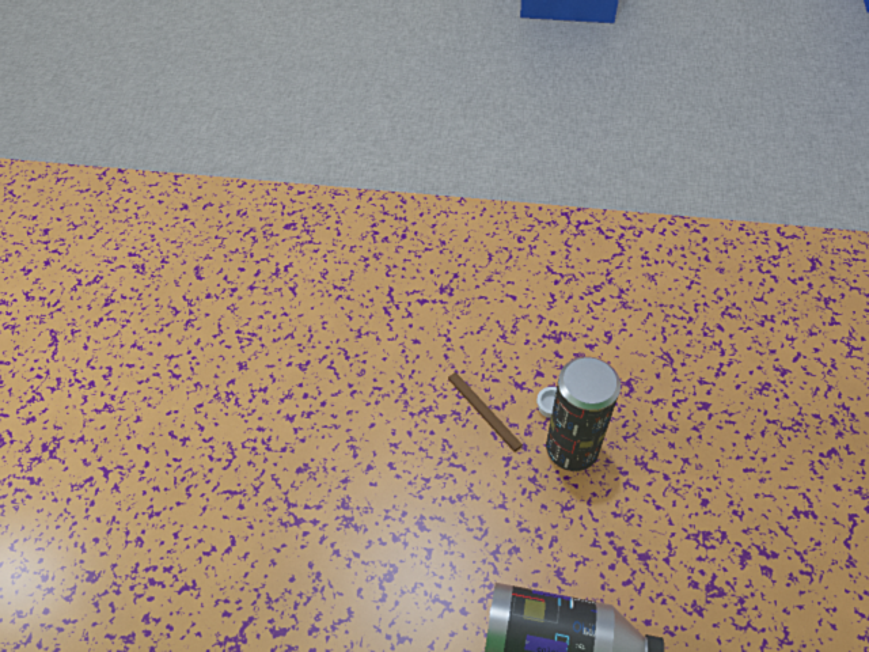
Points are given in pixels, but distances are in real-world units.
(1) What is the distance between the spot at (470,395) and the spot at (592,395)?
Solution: 0.179 m
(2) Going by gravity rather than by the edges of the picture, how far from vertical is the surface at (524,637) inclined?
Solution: 65 deg
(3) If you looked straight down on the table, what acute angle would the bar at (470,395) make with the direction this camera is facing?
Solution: 35 deg
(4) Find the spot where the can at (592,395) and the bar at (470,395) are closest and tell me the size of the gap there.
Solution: 0.023 m
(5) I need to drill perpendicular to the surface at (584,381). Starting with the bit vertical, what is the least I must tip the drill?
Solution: 0 deg
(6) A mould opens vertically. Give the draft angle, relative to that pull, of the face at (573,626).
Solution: 87 deg
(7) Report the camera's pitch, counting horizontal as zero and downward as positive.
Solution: 55 deg
